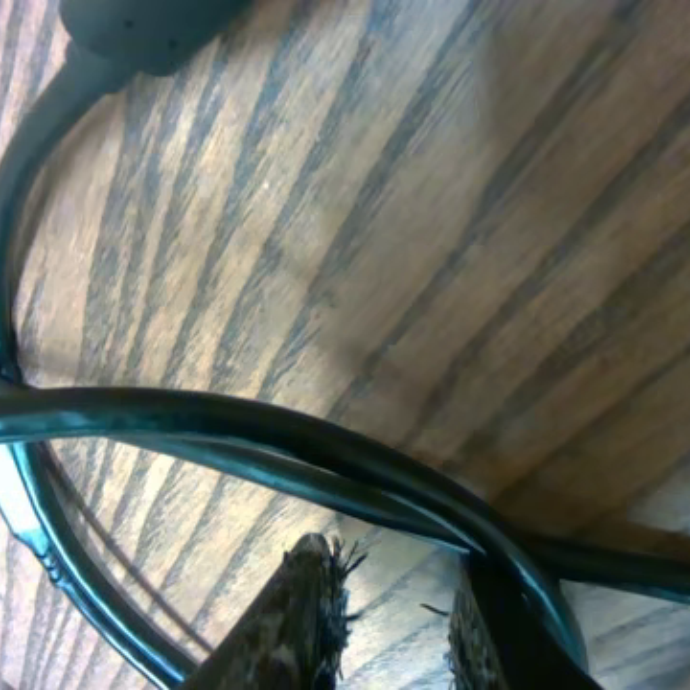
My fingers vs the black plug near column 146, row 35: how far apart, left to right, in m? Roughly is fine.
left by 0.03 metres
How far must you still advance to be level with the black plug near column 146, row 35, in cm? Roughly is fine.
approx. 1 centimetre
